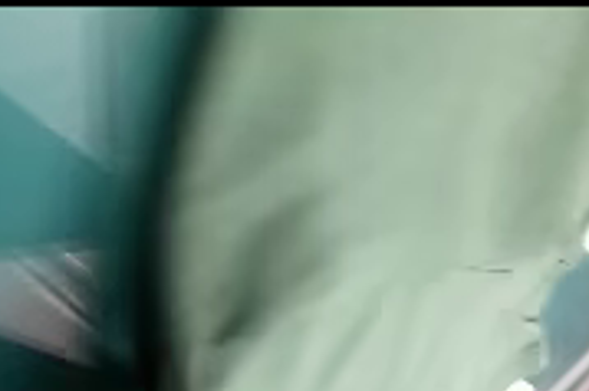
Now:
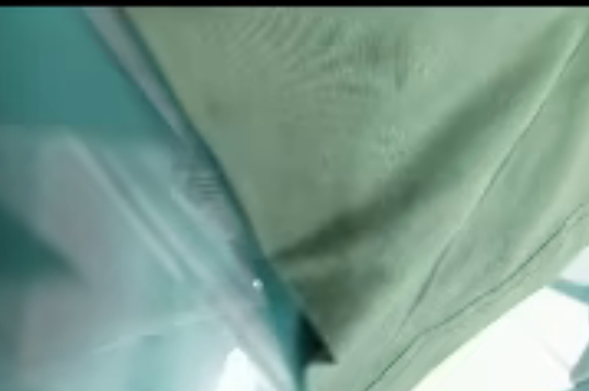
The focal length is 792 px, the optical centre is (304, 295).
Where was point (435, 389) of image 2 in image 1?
out of view
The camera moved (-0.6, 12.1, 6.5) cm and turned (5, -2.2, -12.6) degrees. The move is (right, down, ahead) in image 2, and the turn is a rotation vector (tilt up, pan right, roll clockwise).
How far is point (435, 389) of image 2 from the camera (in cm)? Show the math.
Match in image 1: out of view, so can't triangulate
Estimated depth: about 32.4 cm
